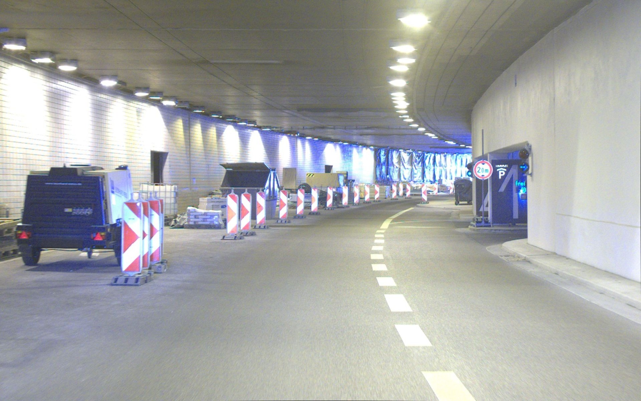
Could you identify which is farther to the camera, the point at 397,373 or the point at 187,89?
the point at 187,89

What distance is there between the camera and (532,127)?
26665mm

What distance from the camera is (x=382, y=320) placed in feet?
41.0

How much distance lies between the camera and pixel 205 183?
48782 mm

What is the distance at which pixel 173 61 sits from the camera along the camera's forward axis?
93.5 feet

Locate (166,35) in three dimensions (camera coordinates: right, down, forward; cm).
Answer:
(-307, -324, 2321)

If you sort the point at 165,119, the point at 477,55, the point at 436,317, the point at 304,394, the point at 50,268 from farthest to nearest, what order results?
the point at 165,119 > the point at 477,55 > the point at 50,268 > the point at 436,317 > the point at 304,394

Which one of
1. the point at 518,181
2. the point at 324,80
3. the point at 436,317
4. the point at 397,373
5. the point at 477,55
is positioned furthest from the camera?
the point at 518,181

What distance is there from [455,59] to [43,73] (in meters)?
10.0

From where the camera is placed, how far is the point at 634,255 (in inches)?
648

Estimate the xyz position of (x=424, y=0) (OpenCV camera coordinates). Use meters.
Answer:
(1.70, -3.12, 18.36)

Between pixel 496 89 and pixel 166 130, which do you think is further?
pixel 166 130

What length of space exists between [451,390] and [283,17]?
13.0 meters

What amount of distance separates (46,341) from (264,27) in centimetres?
1198

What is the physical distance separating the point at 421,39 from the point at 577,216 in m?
5.14

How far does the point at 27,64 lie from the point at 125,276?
10.3 metres

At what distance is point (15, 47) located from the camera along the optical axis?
2420cm

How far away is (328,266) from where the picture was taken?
20.5 meters

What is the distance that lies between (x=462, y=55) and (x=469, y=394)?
1921 centimetres

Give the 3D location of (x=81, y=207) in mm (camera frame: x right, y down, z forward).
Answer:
(-4001, 186, 19290)

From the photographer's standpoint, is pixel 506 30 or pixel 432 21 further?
pixel 506 30

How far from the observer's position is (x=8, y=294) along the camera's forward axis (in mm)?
15154

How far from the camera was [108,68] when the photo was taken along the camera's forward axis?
100 feet
